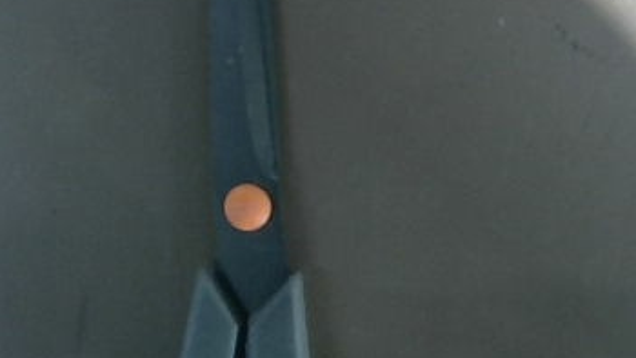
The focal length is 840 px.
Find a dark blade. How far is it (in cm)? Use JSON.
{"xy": [242, 66], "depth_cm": 16.2}
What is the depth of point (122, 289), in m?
0.175
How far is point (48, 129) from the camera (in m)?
0.172
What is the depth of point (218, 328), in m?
0.166
